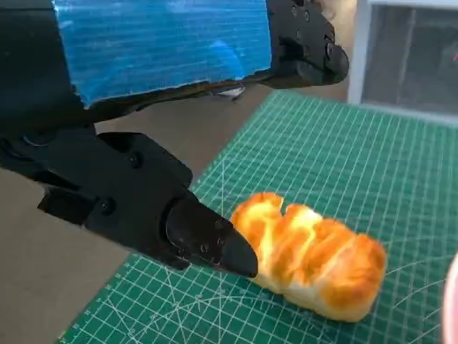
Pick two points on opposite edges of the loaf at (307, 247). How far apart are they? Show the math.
Physical span ≈ 5.8 cm
Edges: (284, 297), (322, 217)
Apparent span = √((322 - 284)² + (297 - 217)²) = 89 px
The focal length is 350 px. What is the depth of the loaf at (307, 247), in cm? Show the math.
Distance from the camera = focal length × physical span / apparent span = 350 × 5.8 / 89 = 22.8 cm
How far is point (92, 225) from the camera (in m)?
0.073
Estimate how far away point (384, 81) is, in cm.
126.6
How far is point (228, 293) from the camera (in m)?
0.240
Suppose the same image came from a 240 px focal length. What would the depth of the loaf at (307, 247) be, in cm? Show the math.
Distance from the camera = focal length × physical span / apparent span = 240 × 5.8 / 89 = 15.6 cm
